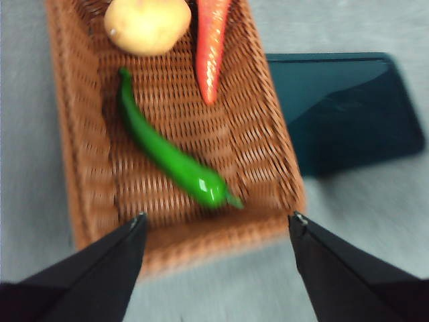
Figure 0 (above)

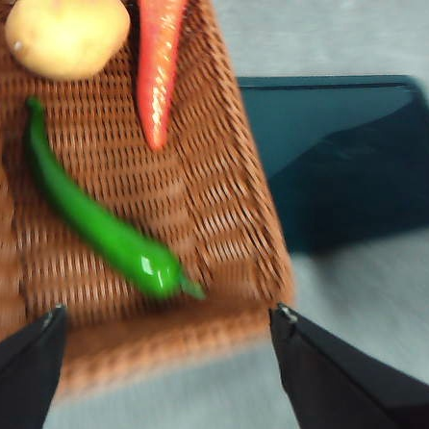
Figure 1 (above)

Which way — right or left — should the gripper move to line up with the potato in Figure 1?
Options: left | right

left

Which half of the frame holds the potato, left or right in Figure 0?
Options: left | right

left

